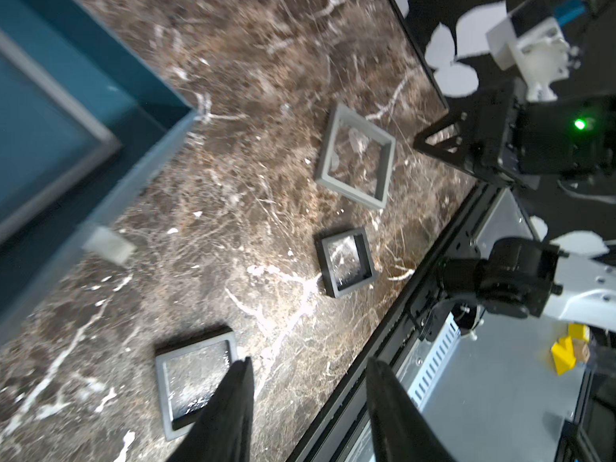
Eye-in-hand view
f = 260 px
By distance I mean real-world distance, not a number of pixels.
How far do you reckon the spot at pixel (294, 312) is from the spot at pixel (63, 412)?
=> 0.208 meters
How far do you reckon the spot at pixel (282, 193) is from the spot at pixel (73, 422)?
=> 0.266 meters
How far do you reckon the spot at pixel (559, 200) is from the spot at pixel (123, 226)?
=> 0.754 meters
How far away from the viewer does the spot at pixel (402, 376) sit?
=> 0.381 meters
